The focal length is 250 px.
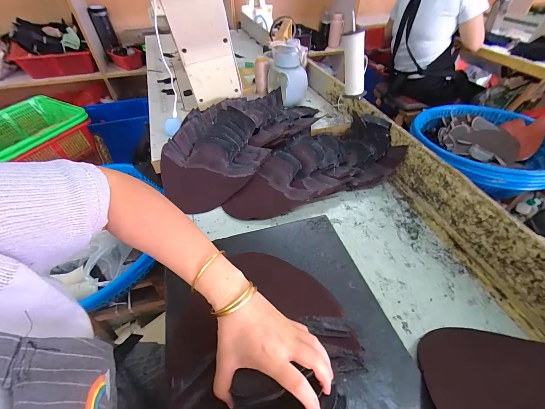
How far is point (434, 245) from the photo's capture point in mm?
477

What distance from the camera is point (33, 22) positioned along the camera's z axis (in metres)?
1.23

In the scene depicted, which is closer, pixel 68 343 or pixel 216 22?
pixel 68 343

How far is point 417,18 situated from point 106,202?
4.812ft

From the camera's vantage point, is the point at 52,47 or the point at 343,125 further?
the point at 52,47

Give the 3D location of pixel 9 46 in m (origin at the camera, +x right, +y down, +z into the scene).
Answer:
(-1.307, -0.784, 1.251)

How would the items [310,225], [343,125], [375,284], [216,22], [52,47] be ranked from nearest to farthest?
[375,284] → [310,225] → [216,22] → [343,125] → [52,47]

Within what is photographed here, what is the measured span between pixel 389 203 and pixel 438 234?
108mm

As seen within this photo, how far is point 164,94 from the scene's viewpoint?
0.84m

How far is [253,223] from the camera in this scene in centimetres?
51.6

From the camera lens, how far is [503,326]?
0.38 meters

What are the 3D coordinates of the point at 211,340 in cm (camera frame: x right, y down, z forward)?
(-7.5, 16.8, 31.1)

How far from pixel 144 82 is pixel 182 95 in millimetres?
938

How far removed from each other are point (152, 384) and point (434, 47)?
155.3 cm

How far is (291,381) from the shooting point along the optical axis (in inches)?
9.58

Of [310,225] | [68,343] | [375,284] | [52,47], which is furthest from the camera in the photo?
[52,47]

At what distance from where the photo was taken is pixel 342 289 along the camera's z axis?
387mm

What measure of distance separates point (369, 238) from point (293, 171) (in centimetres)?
21.0

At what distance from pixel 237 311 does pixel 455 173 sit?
1.418 ft

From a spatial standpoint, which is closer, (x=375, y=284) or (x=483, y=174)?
(x=375, y=284)

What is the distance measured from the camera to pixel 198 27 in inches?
23.74

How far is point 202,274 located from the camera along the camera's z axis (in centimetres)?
28.3

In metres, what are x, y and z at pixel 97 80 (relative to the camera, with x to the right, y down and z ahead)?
(-0.995, -0.707, 1.432)
